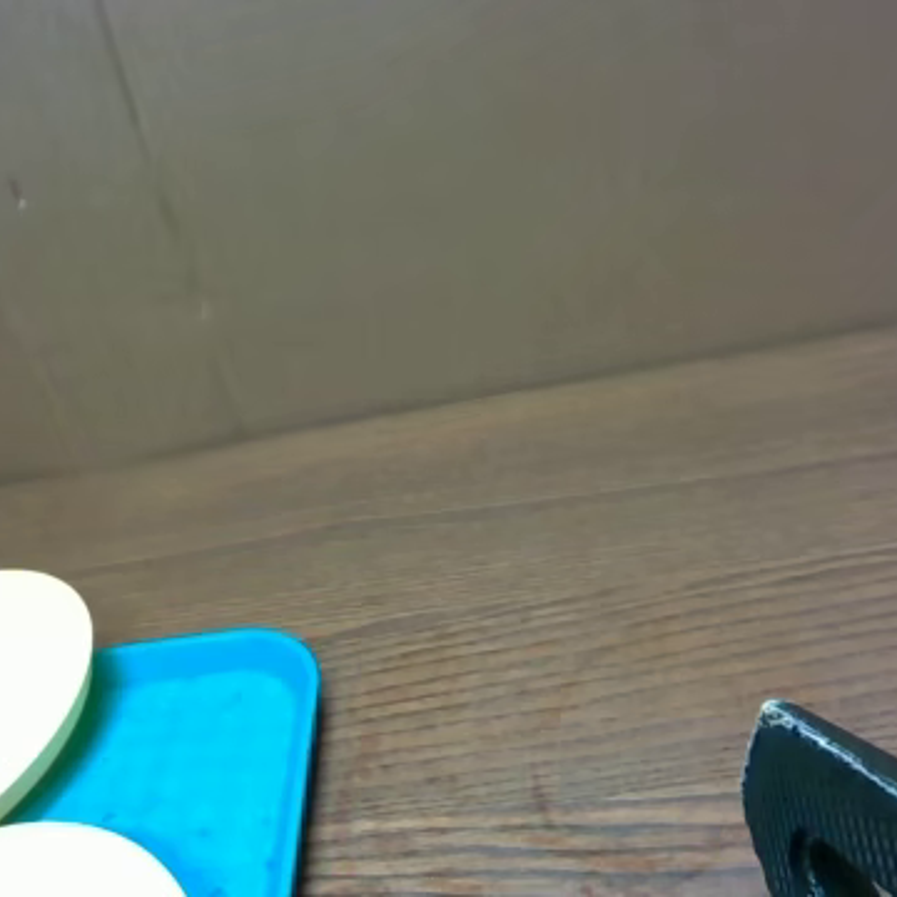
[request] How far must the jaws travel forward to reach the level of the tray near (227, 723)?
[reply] Approximately 20.6 centimeters.
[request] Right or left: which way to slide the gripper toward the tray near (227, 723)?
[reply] From what I can see, left.
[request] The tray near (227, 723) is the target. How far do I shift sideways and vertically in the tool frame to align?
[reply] It's 5.8 centimeters left and 19.3 centimeters down in the gripper's frame.
